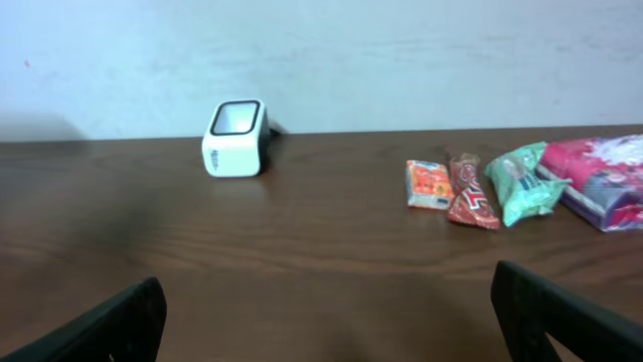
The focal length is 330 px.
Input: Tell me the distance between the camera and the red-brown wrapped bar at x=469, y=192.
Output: 14.6 inches.
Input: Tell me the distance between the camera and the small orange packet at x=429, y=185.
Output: 15.5 inches.
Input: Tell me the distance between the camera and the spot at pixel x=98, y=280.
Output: 13.5 inches.
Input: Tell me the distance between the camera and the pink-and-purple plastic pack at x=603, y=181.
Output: 12.9 inches.
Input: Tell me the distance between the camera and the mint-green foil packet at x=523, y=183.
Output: 14.3 inches.
